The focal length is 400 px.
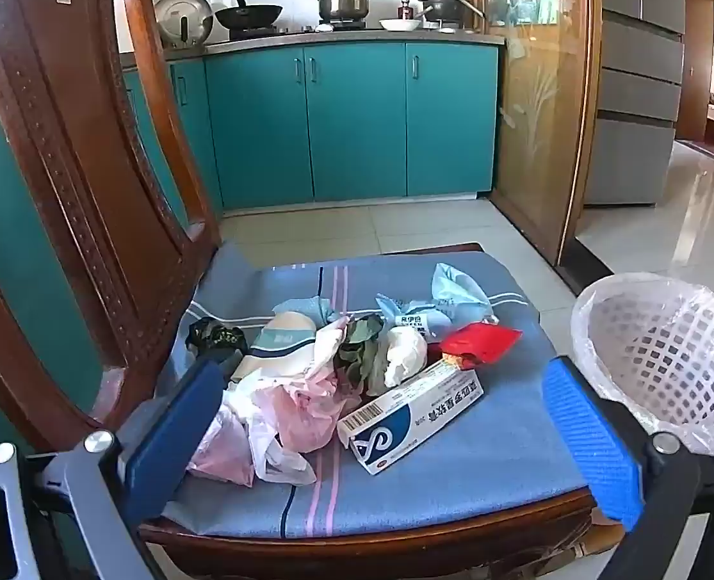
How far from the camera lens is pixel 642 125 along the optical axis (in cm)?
142.6

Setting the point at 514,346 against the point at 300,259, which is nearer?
the point at 514,346

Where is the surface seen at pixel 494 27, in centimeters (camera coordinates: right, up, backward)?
(63.0, 121.6, -145.2)

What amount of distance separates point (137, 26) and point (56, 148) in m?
0.250

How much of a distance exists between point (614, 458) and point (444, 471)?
0.255 metres

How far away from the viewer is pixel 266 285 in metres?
0.542

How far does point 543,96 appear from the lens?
1199mm

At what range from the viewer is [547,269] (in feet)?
4.298

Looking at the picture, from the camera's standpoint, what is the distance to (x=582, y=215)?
1.652 m

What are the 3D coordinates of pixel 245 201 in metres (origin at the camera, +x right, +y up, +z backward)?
(-0.516, 0.395, -1.725)

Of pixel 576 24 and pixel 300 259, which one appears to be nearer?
pixel 576 24

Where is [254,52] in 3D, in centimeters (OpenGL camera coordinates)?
(-43.4, 94.6, -134.7)

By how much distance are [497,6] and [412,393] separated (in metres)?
1.828

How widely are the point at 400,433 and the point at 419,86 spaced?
5.044ft

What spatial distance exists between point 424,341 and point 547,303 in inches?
38.09

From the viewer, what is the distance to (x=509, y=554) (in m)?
0.294

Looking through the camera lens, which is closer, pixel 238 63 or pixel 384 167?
pixel 238 63

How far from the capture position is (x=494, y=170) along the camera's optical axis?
5.721ft

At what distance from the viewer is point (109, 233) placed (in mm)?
292

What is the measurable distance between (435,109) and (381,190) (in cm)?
44.4

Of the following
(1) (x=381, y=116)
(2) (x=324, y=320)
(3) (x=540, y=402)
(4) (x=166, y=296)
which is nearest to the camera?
(3) (x=540, y=402)

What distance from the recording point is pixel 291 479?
0.952ft

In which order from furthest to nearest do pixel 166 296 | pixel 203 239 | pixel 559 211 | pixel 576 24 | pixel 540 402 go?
1. pixel 559 211
2. pixel 576 24
3. pixel 203 239
4. pixel 166 296
5. pixel 540 402
